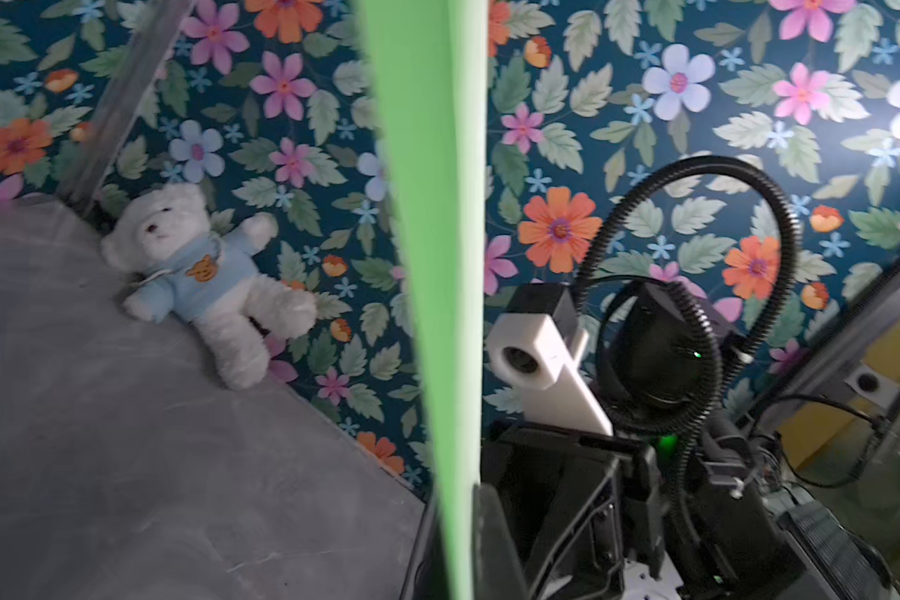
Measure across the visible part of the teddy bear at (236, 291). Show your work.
True size ≈ 30.1 cm
Edges: (124, 210), (297, 336)
Apparent size = sqrt((297 - 124)^2 + (336 - 210)^2) = 214 px
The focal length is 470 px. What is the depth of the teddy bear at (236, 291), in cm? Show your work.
Distance = focal length * true size / apparent size = 470 * 30.1 / 214 = 66.1 cm
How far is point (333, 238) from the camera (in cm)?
75.0
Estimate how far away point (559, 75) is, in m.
0.64
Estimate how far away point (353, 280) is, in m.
0.76
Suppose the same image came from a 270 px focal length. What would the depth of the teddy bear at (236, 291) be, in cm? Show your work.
Distance = focal length * true size / apparent size = 270 * 30.1 / 214 = 38.0 cm
